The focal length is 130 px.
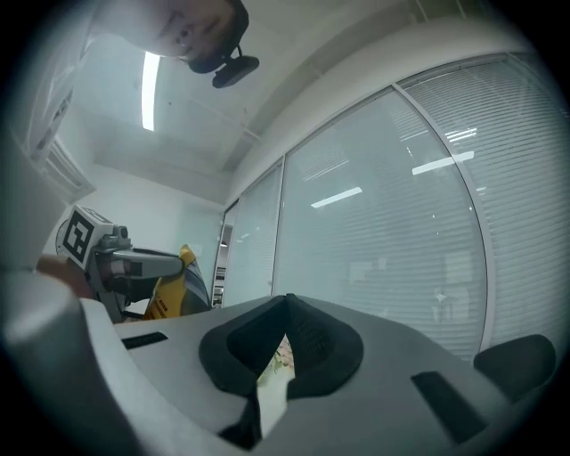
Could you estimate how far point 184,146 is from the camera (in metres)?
2.134

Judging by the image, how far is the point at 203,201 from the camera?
7.971 ft

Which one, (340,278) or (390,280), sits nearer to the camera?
(390,280)

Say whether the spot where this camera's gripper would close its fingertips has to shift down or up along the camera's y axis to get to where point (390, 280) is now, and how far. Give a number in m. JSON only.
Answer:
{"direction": "down", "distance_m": 0.144}

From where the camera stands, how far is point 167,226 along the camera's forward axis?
192.9 cm

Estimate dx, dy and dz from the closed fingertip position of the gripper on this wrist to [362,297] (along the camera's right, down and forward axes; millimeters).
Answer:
(320, 230, 362)

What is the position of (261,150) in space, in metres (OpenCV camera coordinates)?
(-0.378, -1.196, 1.901)

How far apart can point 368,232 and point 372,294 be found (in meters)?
0.258

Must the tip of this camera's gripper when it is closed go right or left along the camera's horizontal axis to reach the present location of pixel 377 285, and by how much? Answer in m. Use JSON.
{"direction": "right", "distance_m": 0.361}

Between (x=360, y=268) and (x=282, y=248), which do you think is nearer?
(x=360, y=268)

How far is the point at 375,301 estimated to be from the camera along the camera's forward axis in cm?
42.6

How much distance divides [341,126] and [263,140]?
1.628m

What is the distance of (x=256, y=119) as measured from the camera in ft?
6.139

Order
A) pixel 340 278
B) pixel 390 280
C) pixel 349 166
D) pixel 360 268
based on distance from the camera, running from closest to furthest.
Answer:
pixel 390 280 < pixel 360 268 < pixel 340 278 < pixel 349 166

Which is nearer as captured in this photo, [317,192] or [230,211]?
[317,192]

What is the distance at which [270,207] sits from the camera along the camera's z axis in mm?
1237

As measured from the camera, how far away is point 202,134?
78.03 inches

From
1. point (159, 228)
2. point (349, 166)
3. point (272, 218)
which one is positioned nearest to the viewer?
point (349, 166)

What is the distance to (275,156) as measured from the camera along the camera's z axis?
4.733ft

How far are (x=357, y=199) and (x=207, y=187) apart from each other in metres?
2.892

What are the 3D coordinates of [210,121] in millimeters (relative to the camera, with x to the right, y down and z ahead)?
(-1274, -1795, 1761)

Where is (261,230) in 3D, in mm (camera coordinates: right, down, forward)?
(-228, 27, 1243)

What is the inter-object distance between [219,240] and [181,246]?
2.353 ft

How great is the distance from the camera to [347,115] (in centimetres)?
77.3

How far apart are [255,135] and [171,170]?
188.0 centimetres

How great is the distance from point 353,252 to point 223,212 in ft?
8.729

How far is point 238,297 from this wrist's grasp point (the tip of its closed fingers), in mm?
1401
